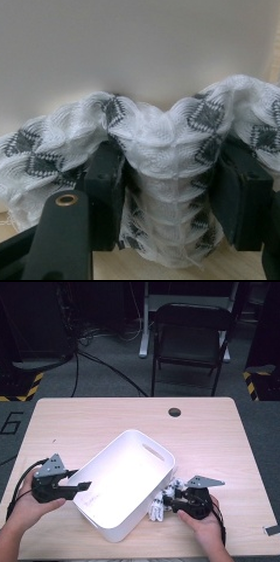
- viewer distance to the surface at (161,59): 8 cm.
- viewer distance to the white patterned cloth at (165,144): 7 cm.
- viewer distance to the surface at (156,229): 9 cm.
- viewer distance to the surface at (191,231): 9 cm.
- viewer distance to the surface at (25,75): 8 cm.
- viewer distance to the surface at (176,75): 9 cm.
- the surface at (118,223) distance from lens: 8 cm.
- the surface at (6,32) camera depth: 7 cm.
